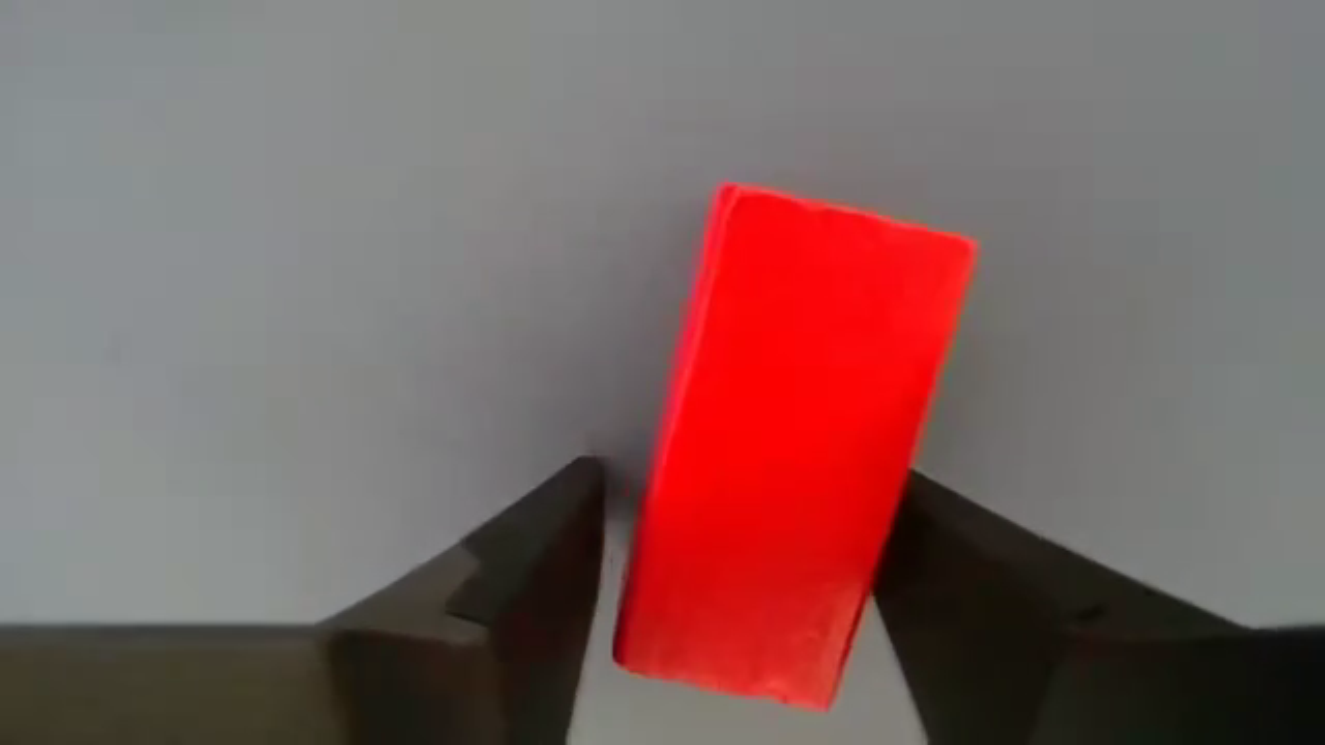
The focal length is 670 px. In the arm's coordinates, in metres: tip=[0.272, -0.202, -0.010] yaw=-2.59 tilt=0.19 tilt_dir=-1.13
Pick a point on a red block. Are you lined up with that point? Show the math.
Red block: pixel (798, 423)
Spot straight below the gripper: (730, 496)
Offset right in the picture ~ 0.004 m
Offset up in the picture ~ 0.018 m
Picture right, in the arm's axes = (cos(yaw), sin(yaw)) = (cos(-2.59), sin(-2.59)) = (-0.852, -0.524)
Picture up, in the arm's axes = (-sin(yaw), cos(yaw)) = (0.524, -0.852)
Move = offset right * picture right + offset up * picture up = 0.004 * (-0.852, -0.524) + 0.018 * (0.524, -0.852) = (0.006, -0.017) m
Goal = tip + move = (0.272, -0.202) + (0.006, -0.017) = (0.278, -0.219) m
Length of the move = sqrt(0.006**2 + (-0.017)**2) = 0.018 m
Lined up (within 0.02 m)? 0.018 < 0.02, so yes
